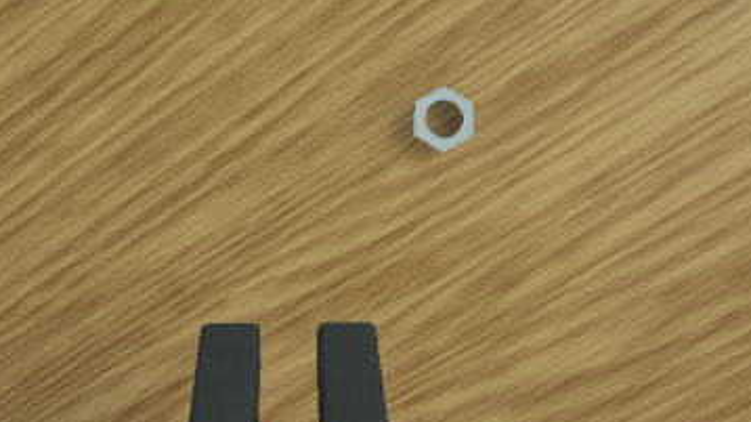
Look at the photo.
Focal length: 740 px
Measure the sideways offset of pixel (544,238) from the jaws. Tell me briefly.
73 mm right, approximately.

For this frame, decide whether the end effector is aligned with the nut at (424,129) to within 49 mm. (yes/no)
yes

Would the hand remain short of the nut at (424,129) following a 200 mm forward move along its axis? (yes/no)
no

